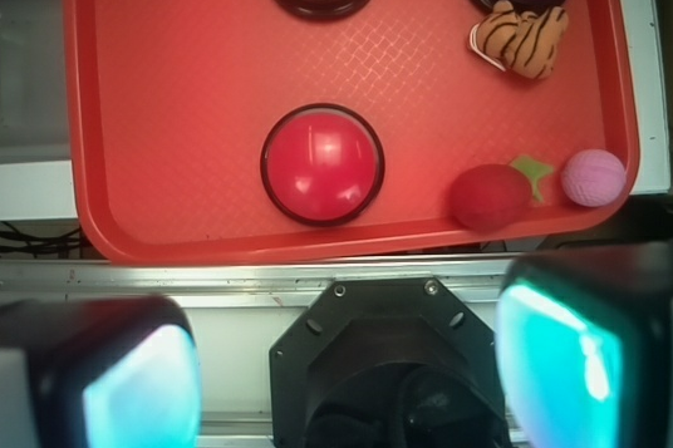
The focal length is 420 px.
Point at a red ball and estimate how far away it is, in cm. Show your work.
Location: (489, 197)
Endpoints: (447, 198), (531, 198)
Span in pixels = 531 − 447 = 84 px
True span ≈ 5.6 cm
Distance = focal length × true span / span in pixels = 420 × 5.6 / 84 = 28.0 cm
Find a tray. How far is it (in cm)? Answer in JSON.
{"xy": [172, 54], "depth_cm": 31.0}
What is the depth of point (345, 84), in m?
0.31
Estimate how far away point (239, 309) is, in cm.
30.2
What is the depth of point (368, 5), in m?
0.31
